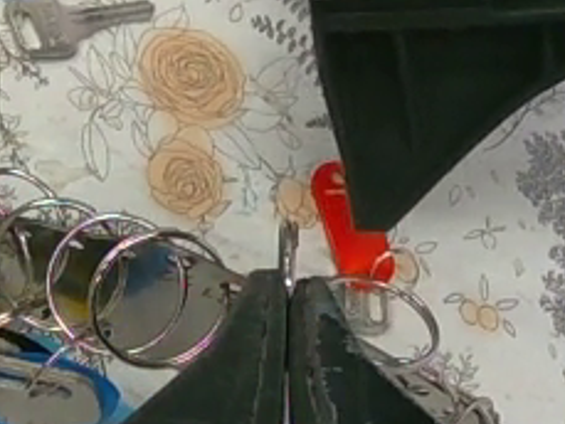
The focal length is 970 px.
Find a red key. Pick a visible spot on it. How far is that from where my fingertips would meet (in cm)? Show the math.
Where the fingertips would meet: at (290, 301), depth ≈ 14.9 cm
Red key: at (361, 255), depth ≈ 32.3 cm
Ahead = object depth - fingertip depth = 32.3 - 14.9 = 17.4 cm
Right of the fingertips ≈ 2.3 cm
Down from the fingertips ≈ 0.6 cm
Total distance = sqrt(ahead^2 + right^2 + down^2) = sqrt(17.4^2 + 2.3^2 + 0.6^2) = 17.6 cm
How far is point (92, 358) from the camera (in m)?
0.275
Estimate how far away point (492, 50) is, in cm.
25.4
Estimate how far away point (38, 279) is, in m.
0.264
